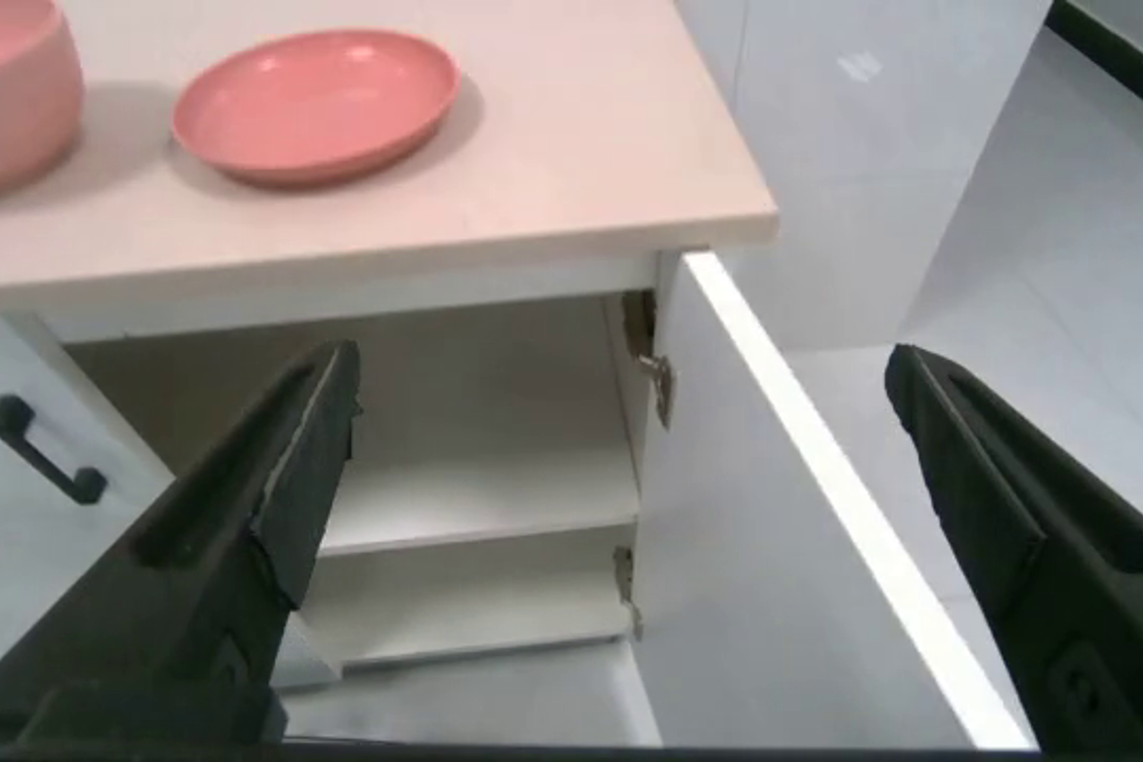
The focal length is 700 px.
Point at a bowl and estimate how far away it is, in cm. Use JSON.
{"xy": [322, 102], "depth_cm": 43.7}
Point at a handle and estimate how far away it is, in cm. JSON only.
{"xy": [13, 413], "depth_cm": 42.2}
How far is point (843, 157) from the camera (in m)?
1.034
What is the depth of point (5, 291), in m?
0.336
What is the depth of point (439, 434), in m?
0.711
